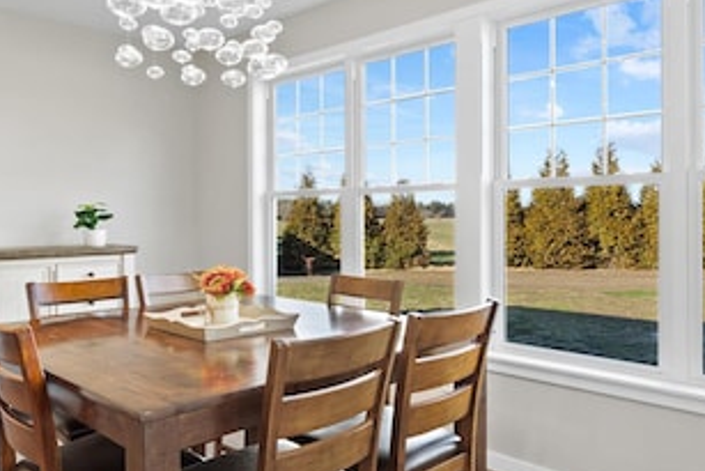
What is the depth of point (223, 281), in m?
2.270
